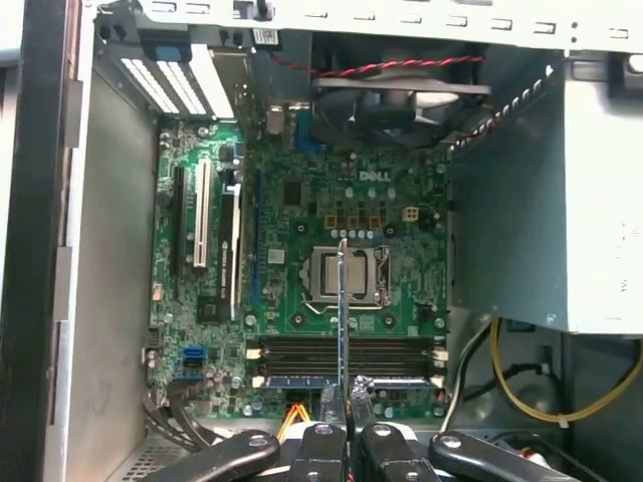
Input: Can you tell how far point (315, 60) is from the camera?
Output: The camera is 20.5 cm from point (315, 60).
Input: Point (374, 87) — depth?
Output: 19.7 cm.
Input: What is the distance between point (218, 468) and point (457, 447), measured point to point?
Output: Looks like 5.6 cm.
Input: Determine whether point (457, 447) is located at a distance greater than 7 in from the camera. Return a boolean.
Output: False
